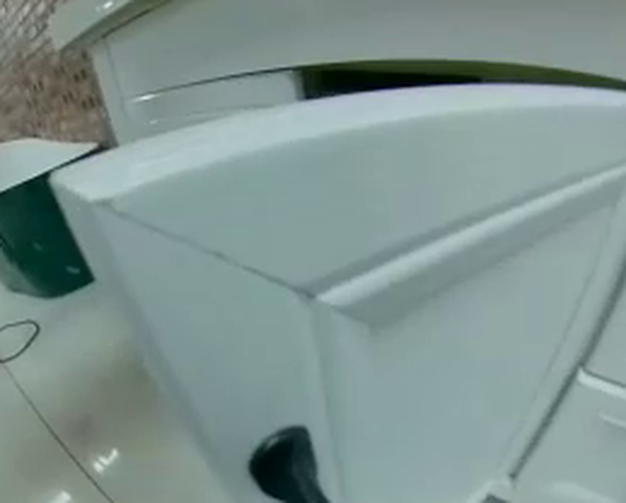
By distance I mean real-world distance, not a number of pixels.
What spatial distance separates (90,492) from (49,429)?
0.898ft

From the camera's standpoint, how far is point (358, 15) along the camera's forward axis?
0.26 metres

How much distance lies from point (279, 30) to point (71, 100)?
159.0 centimetres

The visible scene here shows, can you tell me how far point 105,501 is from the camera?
0.59m

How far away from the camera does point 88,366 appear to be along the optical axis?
97.2cm

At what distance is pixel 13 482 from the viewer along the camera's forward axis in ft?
2.07

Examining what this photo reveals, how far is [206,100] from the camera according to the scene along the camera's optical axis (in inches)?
15.97

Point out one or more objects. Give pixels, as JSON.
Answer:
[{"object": "door panel", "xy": [404, 305]}]

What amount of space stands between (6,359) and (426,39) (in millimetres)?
1517

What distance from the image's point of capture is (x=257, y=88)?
1.176 ft

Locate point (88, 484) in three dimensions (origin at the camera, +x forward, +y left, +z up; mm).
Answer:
(625, 510, -480)

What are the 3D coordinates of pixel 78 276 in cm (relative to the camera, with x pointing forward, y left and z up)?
(142.2, 98.7, -6.6)

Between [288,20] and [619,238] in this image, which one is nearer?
[619,238]

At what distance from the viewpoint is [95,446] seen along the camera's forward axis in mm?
713

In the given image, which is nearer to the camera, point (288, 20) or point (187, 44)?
point (288, 20)

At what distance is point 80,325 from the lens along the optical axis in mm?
1181

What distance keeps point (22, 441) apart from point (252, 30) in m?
1.07
